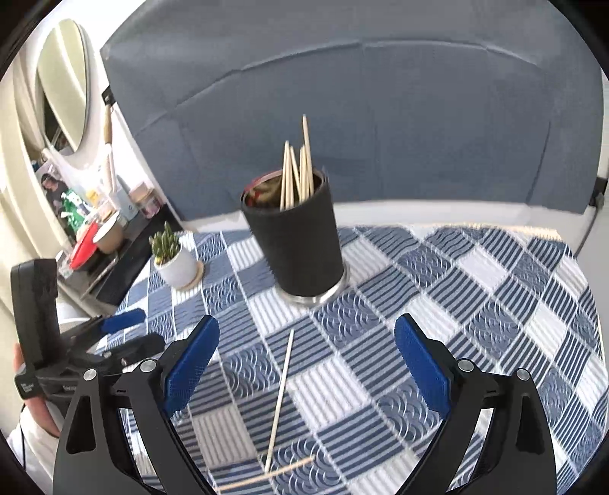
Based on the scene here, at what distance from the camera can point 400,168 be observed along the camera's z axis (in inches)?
15.05

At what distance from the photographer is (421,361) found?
7.8 centimetres

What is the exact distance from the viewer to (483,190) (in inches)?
13.89

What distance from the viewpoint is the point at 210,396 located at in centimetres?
25.9

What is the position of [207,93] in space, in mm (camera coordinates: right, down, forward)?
(-184, -308, 346)

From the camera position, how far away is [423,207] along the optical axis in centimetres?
42.5

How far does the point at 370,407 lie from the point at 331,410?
0.146 feet

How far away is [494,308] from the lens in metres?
0.239

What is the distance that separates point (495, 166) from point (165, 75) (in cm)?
68.2

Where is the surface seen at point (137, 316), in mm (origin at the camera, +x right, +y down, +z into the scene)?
(-190, 72, 214)

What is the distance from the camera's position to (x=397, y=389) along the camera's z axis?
21.8 cm

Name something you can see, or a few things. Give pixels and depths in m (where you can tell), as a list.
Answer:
- cup (301, 244): 0.260 m
- cluttered shelf (95, 225)
- oval mirror (65, 84)
- long chopstick (281, 396): 0.244 m

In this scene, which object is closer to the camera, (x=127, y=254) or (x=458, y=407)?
(x=458, y=407)

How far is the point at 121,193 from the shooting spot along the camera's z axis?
58.3 centimetres

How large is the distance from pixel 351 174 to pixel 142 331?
0.515 m

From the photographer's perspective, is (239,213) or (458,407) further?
(239,213)

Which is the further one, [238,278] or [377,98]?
[238,278]

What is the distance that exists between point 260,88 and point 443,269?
423 millimetres
